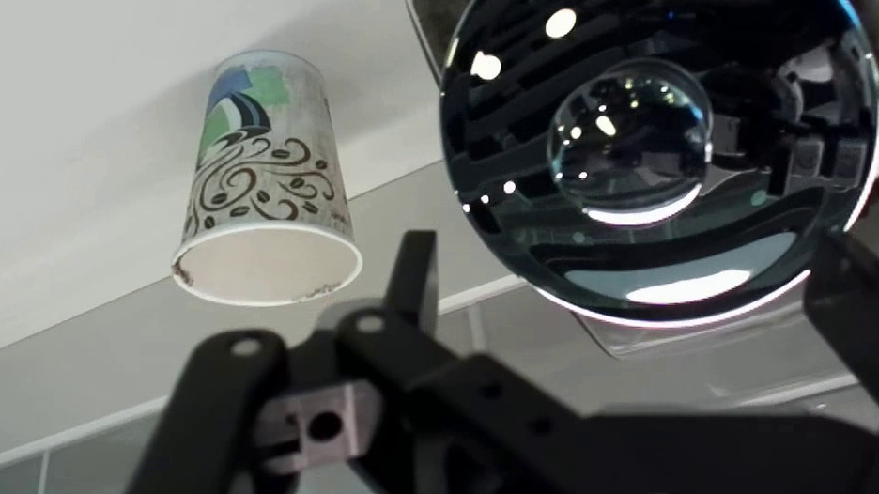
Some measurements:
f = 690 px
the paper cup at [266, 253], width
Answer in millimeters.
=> About 72mm across.
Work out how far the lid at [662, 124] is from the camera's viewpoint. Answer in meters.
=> Around 0.191m.
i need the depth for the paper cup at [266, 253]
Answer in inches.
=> 14.0in from the camera.
